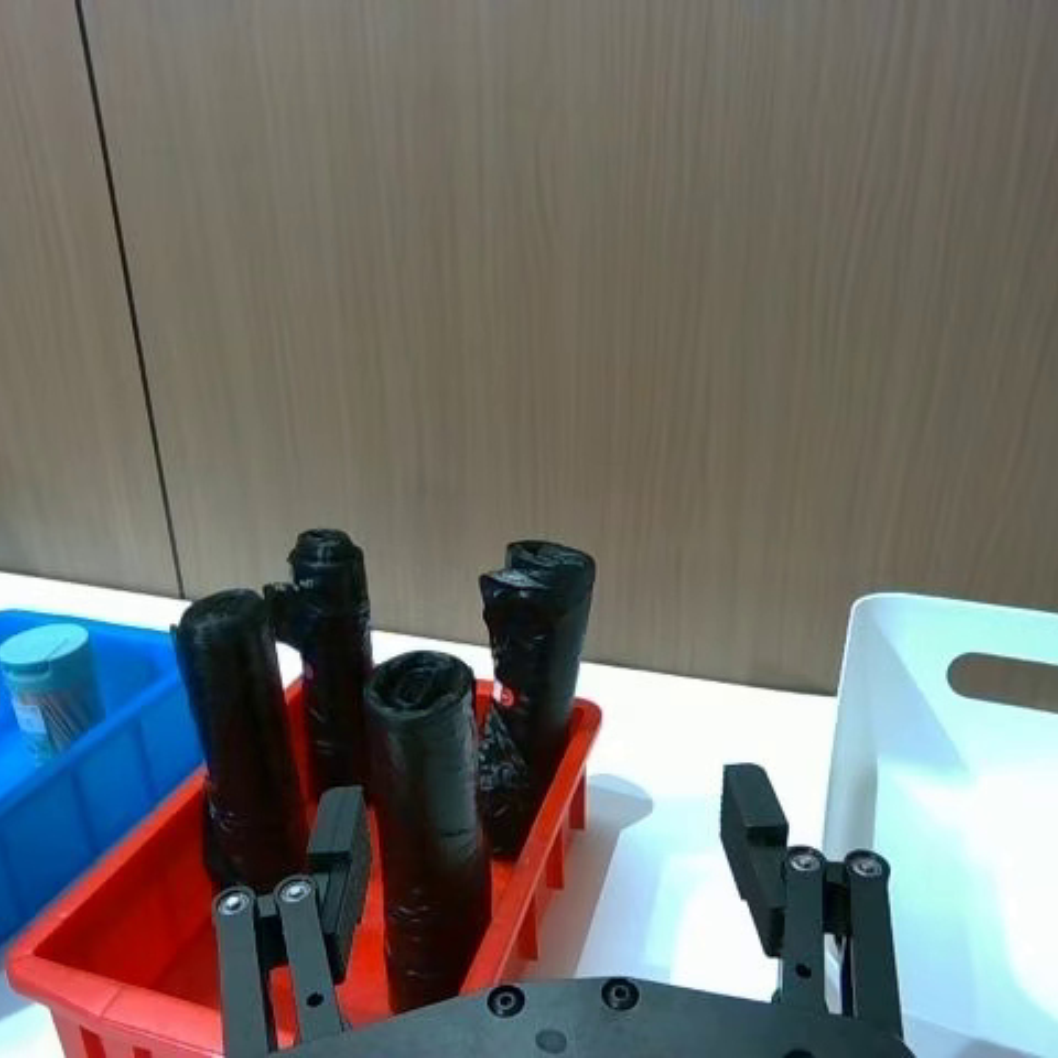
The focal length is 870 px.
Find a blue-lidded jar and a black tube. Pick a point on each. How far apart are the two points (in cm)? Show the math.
Blue-lidded jar: pixel (47, 662), depth ≈ 49.6 cm
Black tube: pixel (256, 832), depth ≈ 39.4 cm
Gap in the image plane ≈ 16.4 cm
Depth gap = 49.6 − 39.4 = 10.2 cm
Distance = √(gap in the image plane² + depth gap²) = √(16.4² + 10.2²) = 19.3 cm
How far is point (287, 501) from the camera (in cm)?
69.3
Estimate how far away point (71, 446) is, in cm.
73.9
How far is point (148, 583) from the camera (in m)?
0.768
